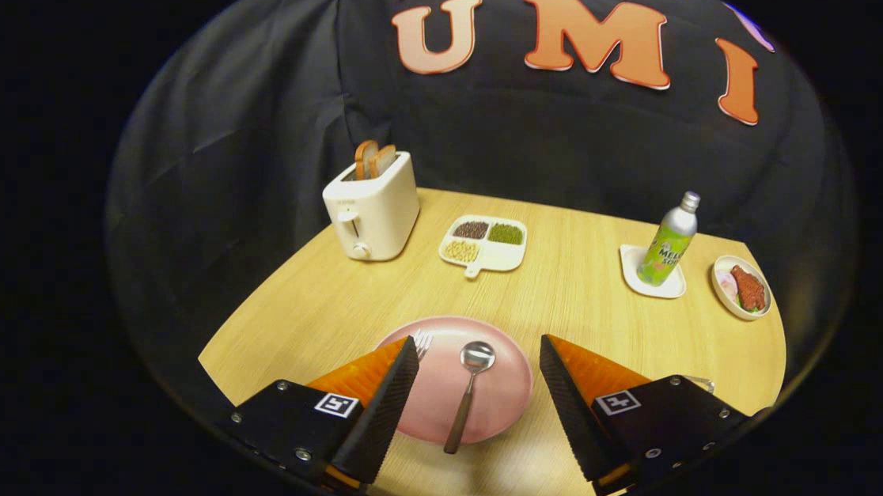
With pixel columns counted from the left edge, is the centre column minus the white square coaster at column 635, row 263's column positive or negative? negative
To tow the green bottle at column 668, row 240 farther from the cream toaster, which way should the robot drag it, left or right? right
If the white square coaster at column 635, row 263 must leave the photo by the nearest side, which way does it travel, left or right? right
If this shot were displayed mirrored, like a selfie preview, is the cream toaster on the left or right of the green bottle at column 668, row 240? right
